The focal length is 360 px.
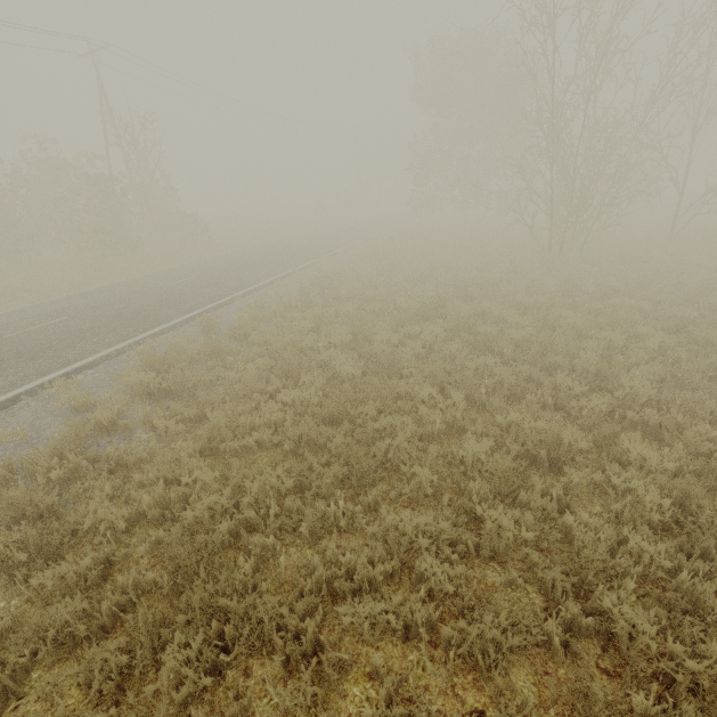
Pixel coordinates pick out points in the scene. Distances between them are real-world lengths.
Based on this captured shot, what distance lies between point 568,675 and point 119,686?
3763 mm

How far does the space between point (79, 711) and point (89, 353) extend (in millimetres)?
8032

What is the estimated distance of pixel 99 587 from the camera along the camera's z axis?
3902 mm

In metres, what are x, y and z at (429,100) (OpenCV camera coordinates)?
(5.22, -19.10, 26.95)

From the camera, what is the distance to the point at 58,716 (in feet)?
8.52

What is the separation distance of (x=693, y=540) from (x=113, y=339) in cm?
1210

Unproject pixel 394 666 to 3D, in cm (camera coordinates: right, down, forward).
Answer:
(32, 269, 321)

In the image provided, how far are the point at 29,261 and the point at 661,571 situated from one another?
1215 inches

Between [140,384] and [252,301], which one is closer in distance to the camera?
[140,384]

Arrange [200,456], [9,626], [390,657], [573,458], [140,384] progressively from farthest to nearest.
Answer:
[140,384]
[200,456]
[573,458]
[9,626]
[390,657]

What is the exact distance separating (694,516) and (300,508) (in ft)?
14.5

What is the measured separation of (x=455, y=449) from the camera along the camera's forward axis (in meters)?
5.23

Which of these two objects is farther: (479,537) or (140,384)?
(140,384)

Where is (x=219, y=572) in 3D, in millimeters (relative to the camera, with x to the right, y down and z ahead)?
(-1430, 2197, 3750)

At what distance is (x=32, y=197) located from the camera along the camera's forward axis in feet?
69.4

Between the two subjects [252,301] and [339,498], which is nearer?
[339,498]

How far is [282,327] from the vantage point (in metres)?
10.5

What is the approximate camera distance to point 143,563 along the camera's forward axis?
13.8ft

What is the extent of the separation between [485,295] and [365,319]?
4009 mm

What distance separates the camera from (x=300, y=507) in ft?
14.8

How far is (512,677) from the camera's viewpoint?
2.89 metres

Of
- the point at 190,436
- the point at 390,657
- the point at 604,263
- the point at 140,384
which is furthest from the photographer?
the point at 604,263
